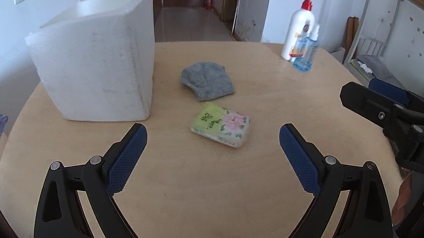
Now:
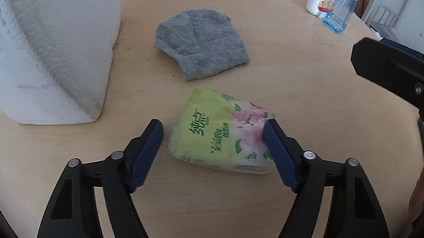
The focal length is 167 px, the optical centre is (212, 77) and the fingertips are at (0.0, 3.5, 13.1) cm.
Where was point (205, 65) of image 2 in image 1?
[210, 93]
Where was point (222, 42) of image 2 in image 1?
[219, 81]
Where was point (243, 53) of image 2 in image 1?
[231, 88]
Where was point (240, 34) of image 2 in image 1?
[230, 76]
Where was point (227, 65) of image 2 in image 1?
[222, 94]
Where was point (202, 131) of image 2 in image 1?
[209, 122]
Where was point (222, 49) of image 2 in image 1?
[219, 85]
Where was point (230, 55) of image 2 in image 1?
[223, 88]
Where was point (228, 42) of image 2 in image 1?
[222, 81]
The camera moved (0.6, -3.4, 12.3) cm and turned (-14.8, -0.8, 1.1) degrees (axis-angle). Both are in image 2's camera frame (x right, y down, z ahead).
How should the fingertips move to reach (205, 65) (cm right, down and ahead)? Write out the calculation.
In image 1: (210, 93)
Lens distortion: small
With the camera's turn undone = (210, 93) rotated by (14.8, 0.8, -1.1) degrees = (212, 50)
Disparity in y = 50 - 65 = -15 px
Pixels from centre = 50 - 77 = -27 px
Depth = (focal length * move down - pixels from centre * move ahead) / disparity = (167 * (-3.4) - (-27) * 12.3) / (-15) = (-567.8 - (-332.1)) / (-15) = -235.7 / (-15) = 15.7 cm
Right of the camera = (x - centre x) * depth / focal length = (205 - 212) * 15.7 / 167 = -0.7 cm
Down from the camera = (y - centre y) * depth / focal length = (65 - 77) * 15.7 / 167 = -1.1 cm
From the fingertips = (right, down, depth) - fingertips = (-0.7, -1.1, 15.7) - (0.0, 3.5, 13.1) = (-0.7, -4.6, 2.6) cm
Between the fingers? no
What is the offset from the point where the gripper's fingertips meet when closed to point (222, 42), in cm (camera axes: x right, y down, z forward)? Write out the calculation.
In image 1: (219, 81)
Lens distortion: small
With the camera's turn undone = (219, 81) rotated by (14.8, 0.8, -1.1) degrees = (221, 37)
Disparity in y = 37 - 42 = -5 px, too small to triangulate
Depth: about 16.7 cm
Right of the camera = (x - centre x) * depth / focal length = (222 - 212) * 16.7 / 167 = 1.0 cm
Down from the camera = (y - centre y) * depth / focal length = (42 - 77) * 16.7 / 167 = -3.5 cm
From the fingertips = (right, down, depth) - fingertips = (1.0, -3.5, 16.7) - (0.0, 3.5, 13.1) = (1.0, -7.0, 3.6) cm
Between the fingers? no
